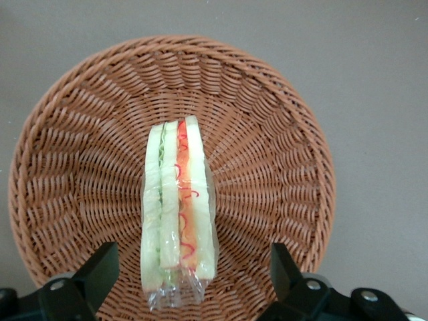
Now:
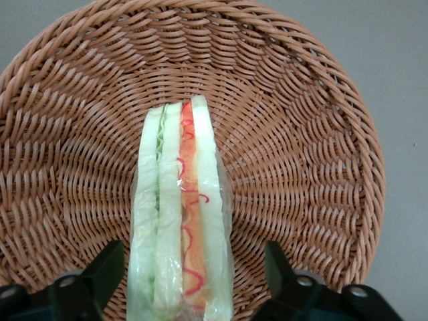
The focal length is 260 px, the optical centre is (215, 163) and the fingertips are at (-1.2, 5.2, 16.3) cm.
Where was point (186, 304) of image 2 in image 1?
[182, 265]
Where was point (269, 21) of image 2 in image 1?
[244, 61]
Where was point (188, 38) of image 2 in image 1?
[183, 71]
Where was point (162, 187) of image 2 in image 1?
[164, 186]
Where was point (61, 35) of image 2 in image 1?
[87, 72]
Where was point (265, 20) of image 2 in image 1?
[241, 60]
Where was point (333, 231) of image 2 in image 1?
[299, 222]
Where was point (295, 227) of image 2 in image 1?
[270, 220]
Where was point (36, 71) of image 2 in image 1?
[65, 98]
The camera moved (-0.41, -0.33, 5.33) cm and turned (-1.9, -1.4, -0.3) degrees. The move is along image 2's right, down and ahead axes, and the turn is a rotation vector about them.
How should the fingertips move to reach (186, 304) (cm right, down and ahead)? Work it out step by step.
Match in image 1: (182, 265)
Lens distortion: small
Corrected for the turn = (182, 265) rotated by (1.9, 1.4, 0.3) degrees = (188, 255)
Parallax in y = 255 − 304 = -49 px
Pixels from centre = 255 − 163 = 92 px
Depth = (focal length × move down − pixels from centre × move ahead) / parallax = (260 × (-0.33) − 92 × 5.33) / (-49) = (-85.8 − 490.36) / (-49) = -576.16 / (-49) = 11.8 cm
Right of the camera = (x − centre x) × depth / focal length = (186 − 215) × 11.8 / 260 = -1.3 cm
Down from the camera = (y − centre y) × depth / focal length = (304 − 163) × 11.8 / 260 = 6.4 cm
From the fingertips = (right, down, depth) − fingertips = (-1.3, 6.4, 11.8) − (-1.2, 5.2, 16.3) = (-0.1, 1.2, -4.5) cm
Would the fingertips close on that exact spot? maybe
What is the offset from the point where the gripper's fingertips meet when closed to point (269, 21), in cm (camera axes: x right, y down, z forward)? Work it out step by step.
Match in image 1: (244, 61)
Lens distortion: small
Corrected for the turn = (244, 61) rotated by (1.9, 1.4, 0.3) degrees = (251, 51)
Parallax in y = 51 − 21 = 30 px
Pixels from centre = 51 − 163 = -112 px
Depth = (focal length × move down − pixels from centre × move ahead) / parallax = (260 × (-0.33) − (-112) × 5.33) / 30 = (-85.8 − (-596.96)) / 30 = 511.16 / 30 = 17.0 cm
Right of the camera = (x − centre x) × depth / focal length = (269 − 215) × 17.0 / 260 = 3.5 cm
Down from the camera = (y − centre y) × depth / focal length = (21 − 163) × 17.0 / 260 = -9.3 cm
From the fingertips = (right, down, depth) − fingertips = (3.5, -9.3, 17.0) − (-1.2, 5.2, 16.3) = (4.7, -14.5, 0.7) cm
Would the fingertips close on that exact spot? no
